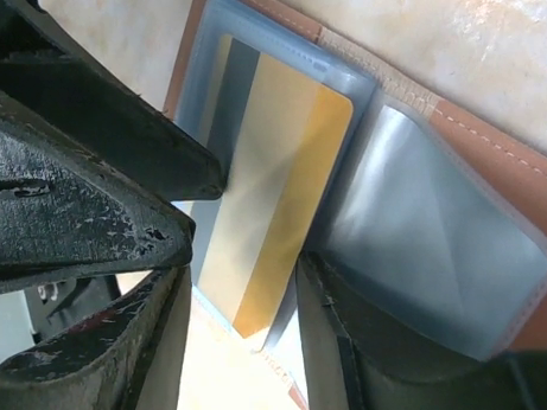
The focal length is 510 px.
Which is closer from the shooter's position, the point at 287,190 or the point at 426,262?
the point at 426,262

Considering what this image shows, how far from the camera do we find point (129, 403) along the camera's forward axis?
73 mm

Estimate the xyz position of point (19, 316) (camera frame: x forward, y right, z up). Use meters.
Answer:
(0.360, -0.181, -0.080)

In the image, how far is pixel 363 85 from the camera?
126 millimetres

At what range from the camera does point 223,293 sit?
0.17 m

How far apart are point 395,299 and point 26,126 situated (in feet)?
0.31

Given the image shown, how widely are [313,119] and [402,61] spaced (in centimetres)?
2.6

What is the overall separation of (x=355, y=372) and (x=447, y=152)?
61mm

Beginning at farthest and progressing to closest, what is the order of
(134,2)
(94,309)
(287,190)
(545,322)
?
(94,309) → (134,2) → (287,190) → (545,322)

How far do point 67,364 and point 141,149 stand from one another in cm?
9.6

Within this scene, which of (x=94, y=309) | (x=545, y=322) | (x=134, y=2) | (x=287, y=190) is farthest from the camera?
(x=94, y=309)

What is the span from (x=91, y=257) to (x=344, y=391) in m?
0.07

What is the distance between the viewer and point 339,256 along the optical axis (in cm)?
13.9

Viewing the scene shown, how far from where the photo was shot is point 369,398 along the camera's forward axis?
0.211 feet

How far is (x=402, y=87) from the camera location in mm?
126

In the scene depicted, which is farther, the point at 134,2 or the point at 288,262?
the point at 134,2

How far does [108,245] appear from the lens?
12.1cm

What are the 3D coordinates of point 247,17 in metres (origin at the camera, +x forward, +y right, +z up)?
(0.148, -0.008, 0.055)

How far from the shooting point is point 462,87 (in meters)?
0.12

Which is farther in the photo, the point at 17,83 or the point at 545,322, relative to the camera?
the point at 17,83

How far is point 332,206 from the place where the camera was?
0.454 ft

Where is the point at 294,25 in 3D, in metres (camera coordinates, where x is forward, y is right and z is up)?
(0.148, 0.006, 0.052)
